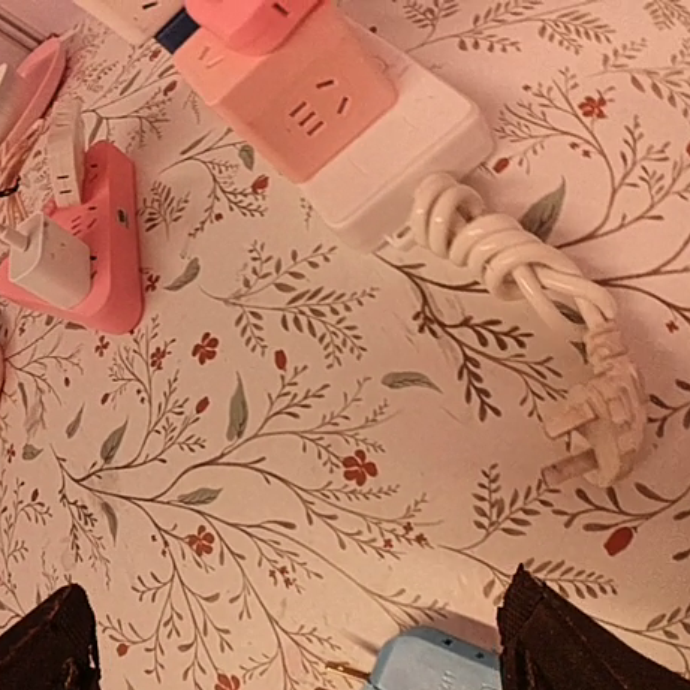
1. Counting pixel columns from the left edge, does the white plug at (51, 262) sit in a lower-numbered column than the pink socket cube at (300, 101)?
yes
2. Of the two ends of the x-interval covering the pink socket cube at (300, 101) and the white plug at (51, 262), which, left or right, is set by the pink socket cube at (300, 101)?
right
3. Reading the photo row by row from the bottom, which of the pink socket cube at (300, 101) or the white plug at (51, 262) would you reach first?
the white plug
